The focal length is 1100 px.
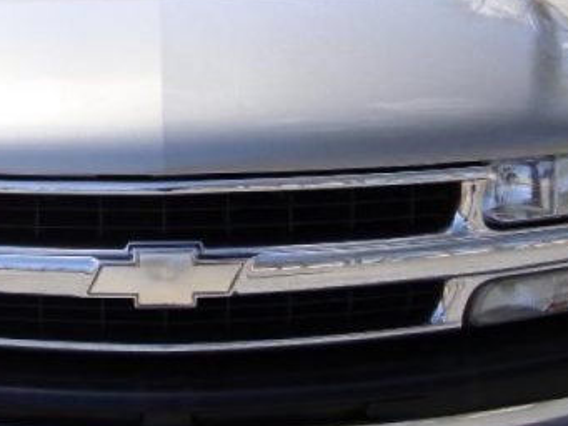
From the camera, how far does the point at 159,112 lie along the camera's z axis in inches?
79.8

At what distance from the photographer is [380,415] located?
6.94 feet

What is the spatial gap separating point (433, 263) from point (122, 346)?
0.61m

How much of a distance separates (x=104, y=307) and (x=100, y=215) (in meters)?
0.19

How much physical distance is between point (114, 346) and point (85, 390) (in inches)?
4.0

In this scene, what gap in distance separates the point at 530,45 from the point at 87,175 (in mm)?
1067

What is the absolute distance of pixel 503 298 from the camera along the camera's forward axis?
7.41ft

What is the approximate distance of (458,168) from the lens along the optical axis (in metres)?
2.14

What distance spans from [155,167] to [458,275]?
2.07ft

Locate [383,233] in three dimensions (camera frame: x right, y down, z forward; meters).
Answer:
(0.19, 0.04, 2.16)

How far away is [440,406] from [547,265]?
36 centimetres

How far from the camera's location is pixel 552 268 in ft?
7.41

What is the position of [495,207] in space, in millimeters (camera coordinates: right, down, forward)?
(400, -14, 2189)

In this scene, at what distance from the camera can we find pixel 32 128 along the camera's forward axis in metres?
2.00

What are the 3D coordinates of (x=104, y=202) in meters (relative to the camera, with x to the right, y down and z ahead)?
(-0.33, -0.02, 2.01)

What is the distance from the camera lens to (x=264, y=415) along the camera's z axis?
206 centimetres

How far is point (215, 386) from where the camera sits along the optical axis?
207 centimetres

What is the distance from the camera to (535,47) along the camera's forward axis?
2.48 m
